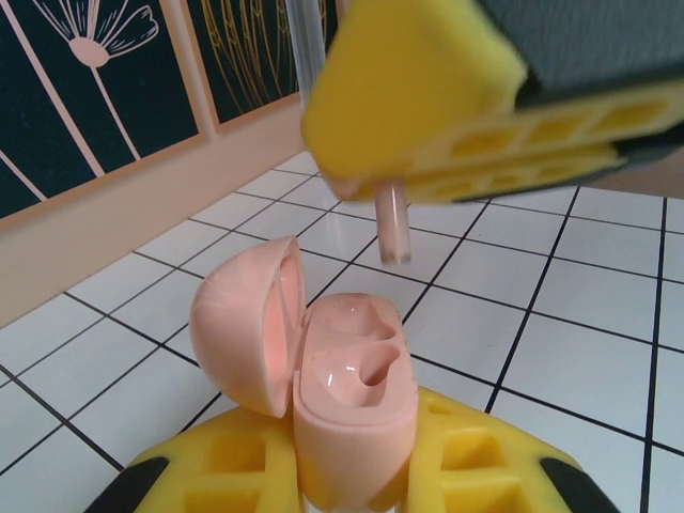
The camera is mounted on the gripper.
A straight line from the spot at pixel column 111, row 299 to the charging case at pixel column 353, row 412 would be 512 mm long.
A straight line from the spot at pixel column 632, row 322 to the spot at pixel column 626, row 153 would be 351 mm long.
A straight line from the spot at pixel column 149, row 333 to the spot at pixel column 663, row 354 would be 472 mm long.
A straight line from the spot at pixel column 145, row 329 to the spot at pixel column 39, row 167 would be 225 mm long.
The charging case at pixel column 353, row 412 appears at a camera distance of 62 mm.
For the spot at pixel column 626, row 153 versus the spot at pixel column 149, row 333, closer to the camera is the spot at pixel column 626, row 153.
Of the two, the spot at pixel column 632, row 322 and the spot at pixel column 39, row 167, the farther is the spot at pixel column 39, row 167.
